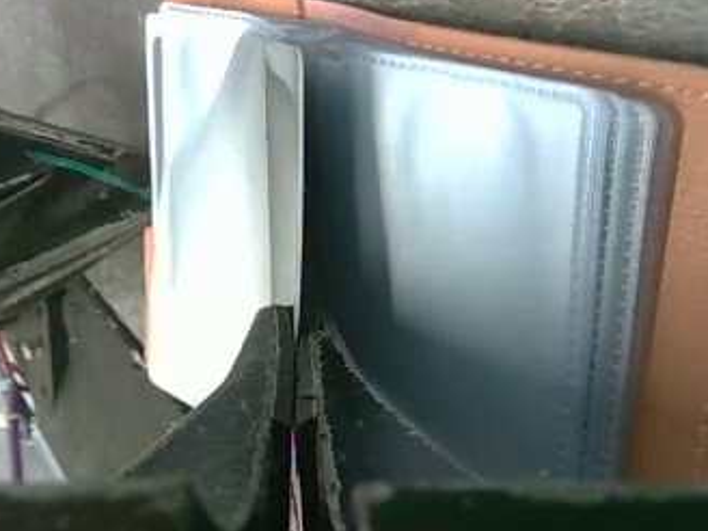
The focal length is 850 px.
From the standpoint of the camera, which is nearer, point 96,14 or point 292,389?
point 292,389

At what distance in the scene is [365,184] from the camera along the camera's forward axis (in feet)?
0.49

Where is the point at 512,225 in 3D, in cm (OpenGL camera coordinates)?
(2.2, 0.6, -12.2)

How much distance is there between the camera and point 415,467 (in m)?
0.08

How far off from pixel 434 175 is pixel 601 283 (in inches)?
1.35

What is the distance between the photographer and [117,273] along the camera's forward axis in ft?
0.94

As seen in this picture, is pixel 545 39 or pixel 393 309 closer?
pixel 545 39

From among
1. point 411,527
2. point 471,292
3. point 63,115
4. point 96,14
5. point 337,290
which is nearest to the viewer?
point 411,527

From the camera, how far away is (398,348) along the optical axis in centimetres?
15.1

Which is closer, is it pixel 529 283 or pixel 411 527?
pixel 411 527

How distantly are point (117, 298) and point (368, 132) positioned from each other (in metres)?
0.17

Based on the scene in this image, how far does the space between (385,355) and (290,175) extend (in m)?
0.04

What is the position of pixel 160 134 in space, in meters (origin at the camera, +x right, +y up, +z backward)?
(-0.046, 0.031, -0.200)

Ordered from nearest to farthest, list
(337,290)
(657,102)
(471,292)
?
1. (657,102)
2. (471,292)
3. (337,290)

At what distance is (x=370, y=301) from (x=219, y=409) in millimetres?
60

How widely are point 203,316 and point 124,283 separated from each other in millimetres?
92

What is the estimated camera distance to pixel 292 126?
16.1 cm

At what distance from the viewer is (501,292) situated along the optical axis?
127 mm

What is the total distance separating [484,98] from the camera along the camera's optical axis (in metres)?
0.12

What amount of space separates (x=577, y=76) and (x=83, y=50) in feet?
0.68

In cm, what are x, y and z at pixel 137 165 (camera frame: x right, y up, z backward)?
(-5.5, 2.5, -21.1)

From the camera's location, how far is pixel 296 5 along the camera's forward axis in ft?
0.54

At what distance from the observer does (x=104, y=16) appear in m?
0.25
